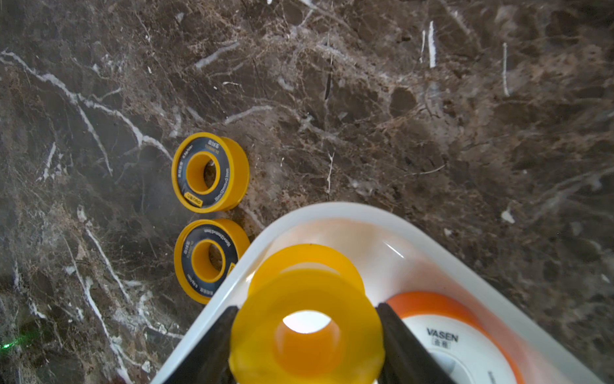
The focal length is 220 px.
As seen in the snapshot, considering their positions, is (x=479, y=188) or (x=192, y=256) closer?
(x=479, y=188)

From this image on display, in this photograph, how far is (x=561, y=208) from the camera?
11.8 centimetres

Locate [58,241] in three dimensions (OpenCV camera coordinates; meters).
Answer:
(-0.260, 0.049, 0.231)

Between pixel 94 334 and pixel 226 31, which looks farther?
pixel 94 334

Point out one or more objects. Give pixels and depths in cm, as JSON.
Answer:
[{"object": "plain yellow spool", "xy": [259, 339], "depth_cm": 7.5}]

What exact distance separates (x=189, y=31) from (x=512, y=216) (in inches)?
10.28

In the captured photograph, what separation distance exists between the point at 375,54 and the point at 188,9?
16.1 cm

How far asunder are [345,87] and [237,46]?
0.092 m

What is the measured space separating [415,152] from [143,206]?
226mm

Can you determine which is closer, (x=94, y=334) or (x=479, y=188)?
(x=479, y=188)

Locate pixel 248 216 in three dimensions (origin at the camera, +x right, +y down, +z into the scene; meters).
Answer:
(-0.044, 0.017, 0.169)

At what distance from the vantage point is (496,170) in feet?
0.412

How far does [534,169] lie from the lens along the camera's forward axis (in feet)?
0.396

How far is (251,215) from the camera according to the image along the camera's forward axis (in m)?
0.168

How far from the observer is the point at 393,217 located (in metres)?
0.079

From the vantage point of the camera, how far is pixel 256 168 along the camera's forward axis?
0.167 m

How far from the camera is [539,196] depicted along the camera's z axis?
0.120m

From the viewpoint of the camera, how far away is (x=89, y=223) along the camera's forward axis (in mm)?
218
